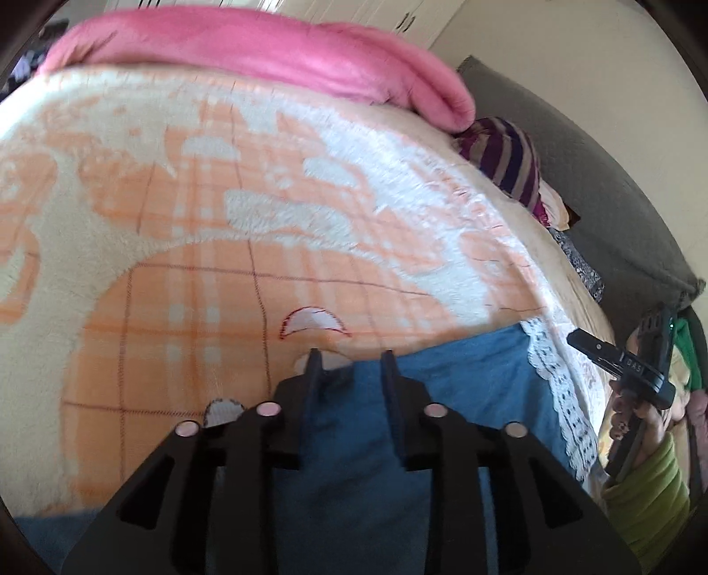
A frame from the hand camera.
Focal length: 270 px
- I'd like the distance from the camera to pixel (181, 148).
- 18.8 centimeters
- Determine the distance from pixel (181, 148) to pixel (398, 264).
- 22.9 centimeters
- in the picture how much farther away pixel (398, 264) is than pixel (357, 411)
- 10.6 centimeters
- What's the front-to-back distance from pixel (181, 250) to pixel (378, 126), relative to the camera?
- 36.7 centimeters
